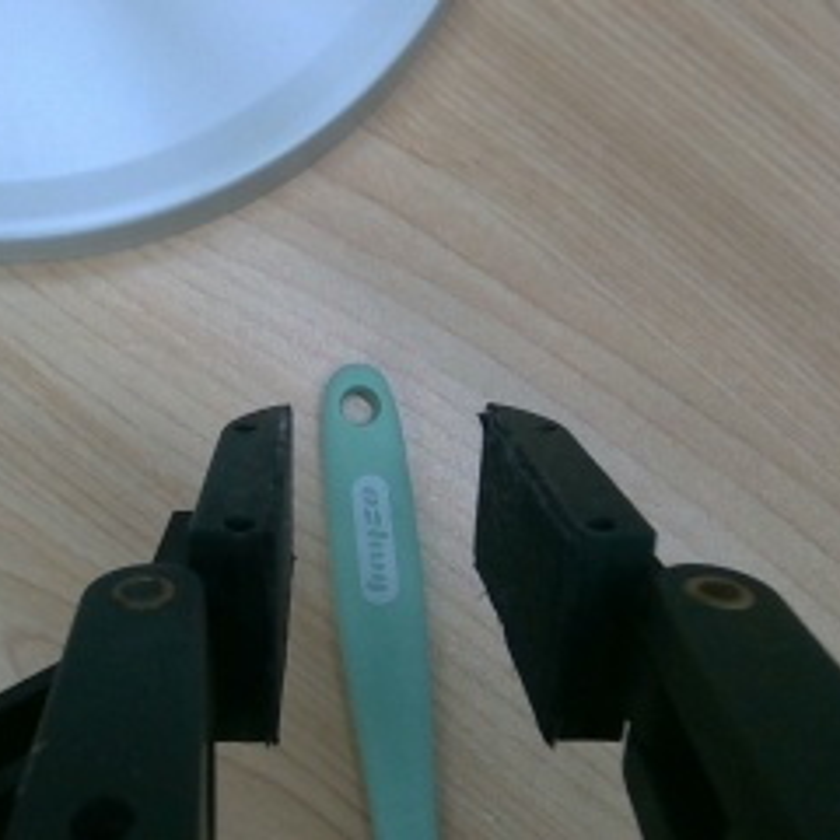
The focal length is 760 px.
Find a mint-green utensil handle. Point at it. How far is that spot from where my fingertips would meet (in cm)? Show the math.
Where the fingertips would meet: at (384, 463), depth ≈ 11.2 cm
Mint-green utensil handle: at (369, 491), depth ≈ 14.8 cm
Forward = object depth - fingertip depth = 14.8 - 11.2 = 3.6 cm
Right of the fingertips ≈ 0.0 cm
Down from the fingertips ≈ 0.8 cm
Distance = sqrt(forward^2 + right^2 + down^2) = sqrt(3.6^2 + 0.0^2 + 0.8^2) = 3.7 cm
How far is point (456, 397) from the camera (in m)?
0.158
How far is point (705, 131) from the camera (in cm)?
16.6
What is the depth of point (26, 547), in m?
0.152
